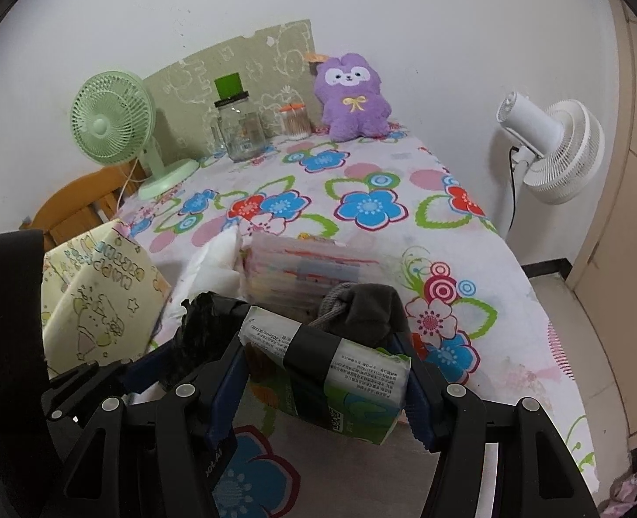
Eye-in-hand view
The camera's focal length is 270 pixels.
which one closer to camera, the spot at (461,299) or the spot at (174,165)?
spot at (461,299)

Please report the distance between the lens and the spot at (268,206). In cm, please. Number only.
34.4

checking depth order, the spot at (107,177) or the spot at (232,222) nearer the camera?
spot at (232,222)

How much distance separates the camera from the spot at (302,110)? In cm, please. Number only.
50.1

